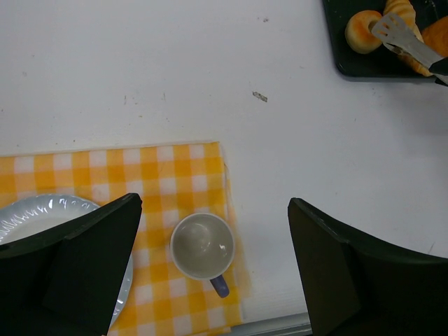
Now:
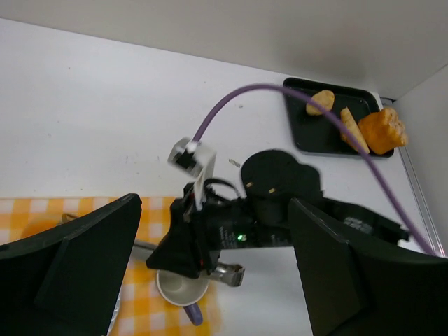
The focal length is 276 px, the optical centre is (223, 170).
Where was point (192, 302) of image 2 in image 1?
[215, 275]
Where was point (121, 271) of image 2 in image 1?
on the gripper
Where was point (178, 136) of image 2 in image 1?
[187, 65]
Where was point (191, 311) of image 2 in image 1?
[215, 284]
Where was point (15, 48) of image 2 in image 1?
out of view
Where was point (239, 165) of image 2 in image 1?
[266, 99]
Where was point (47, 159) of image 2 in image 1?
[27, 106]
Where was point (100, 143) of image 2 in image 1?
[90, 81]
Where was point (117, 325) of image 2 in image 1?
[132, 295]
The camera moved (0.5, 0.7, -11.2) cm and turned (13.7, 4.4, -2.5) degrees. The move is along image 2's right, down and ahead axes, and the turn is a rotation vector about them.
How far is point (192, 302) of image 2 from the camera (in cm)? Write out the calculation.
Same point in image 1: (215, 275)
Lens distortion: small
With the camera's turn undone = (215, 275) rotated by (-13.7, -4.4, 2.5) degrees = (184, 360)
Shift in y = 360 − 302 = 58 px
Pixels from centre = 360 − 170 = 190 px
Depth = (focal length × move down − pixels from centre × move ahead) / shift = (276 × 0.7 − 190 × (-11.2)) / 58 = (193.2 − (-2128)) / 58 = 2321.2 / 58 = 40.0 cm
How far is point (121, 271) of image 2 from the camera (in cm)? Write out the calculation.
Same point in image 1: it moves with the camera, so can't triangulate
Estimated depth ≈ 12.5 cm
